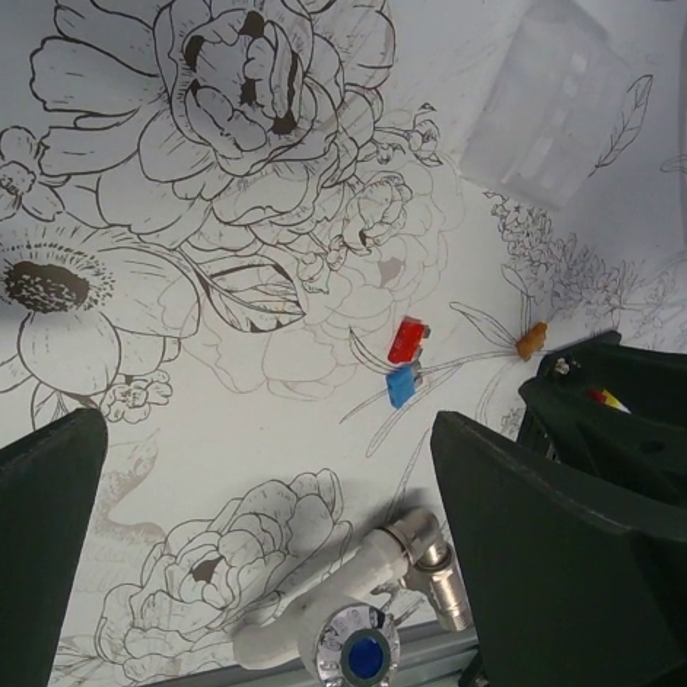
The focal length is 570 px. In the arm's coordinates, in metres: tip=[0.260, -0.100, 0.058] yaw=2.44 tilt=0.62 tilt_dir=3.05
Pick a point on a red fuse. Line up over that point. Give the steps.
Red fuse: pixel (410, 334)
Going straight down, the gripper lands at: (171, 332)
Offset right in the picture: about 0.106 m
Offset up in the picture: about -0.029 m
Picture right, in the arm's axes = (cos(yaw), sin(yaw)) = (cos(2.44), sin(2.44)) = (-0.764, 0.645)
Picture up, in the arm's axes = (-sin(yaw), cos(yaw)) = (-0.645, -0.764)
Move = offset right * picture right + offset up * picture up = 0.106 * (-0.764, 0.645) + (-0.029) * (-0.645, -0.764) = (-0.062, 0.091) m
Goal = tip + move = (0.260, -0.100) + (-0.062, 0.091) = (0.198, -0.009) m
Distance to move = sqrt((-0.062)^2 + 0.091^2) = 0.110 m
Already lined up (within 0.02 m)? 0.110 >= 0.02, so no
